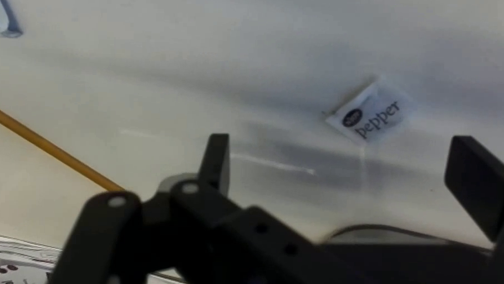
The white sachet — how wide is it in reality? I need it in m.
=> ~0.036 meters
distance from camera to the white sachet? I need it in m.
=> ~0.193 meters
